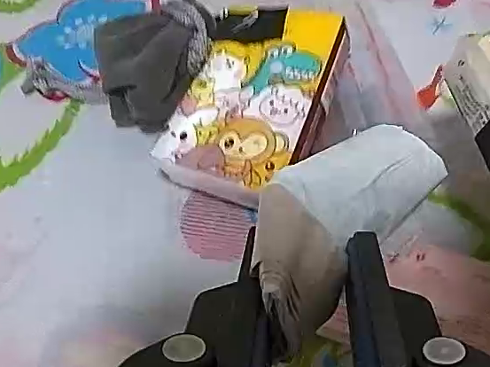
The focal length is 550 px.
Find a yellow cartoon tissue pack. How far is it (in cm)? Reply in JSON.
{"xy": [248, 118], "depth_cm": 18.5}
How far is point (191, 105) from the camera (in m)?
0.19
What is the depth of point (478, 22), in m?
0.27
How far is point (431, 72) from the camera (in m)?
0.25
